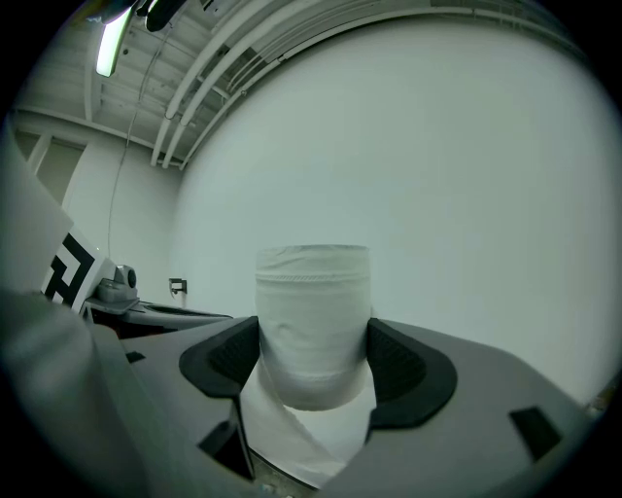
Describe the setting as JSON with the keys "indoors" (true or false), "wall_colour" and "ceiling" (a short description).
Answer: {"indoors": true, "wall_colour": "white", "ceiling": "exposed pipes and a bright light"}
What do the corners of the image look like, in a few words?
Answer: Dark, from the round fisheye view
I need to know: is the roll at 314,321 over 3.2 centimetres from the camera? Format: JSON
Answer: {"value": true}
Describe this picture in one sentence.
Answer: A gripper with black-tipped grey fingers holds a white, roll-shaped object in a room with a plain white wall and pipes along the ceiling.
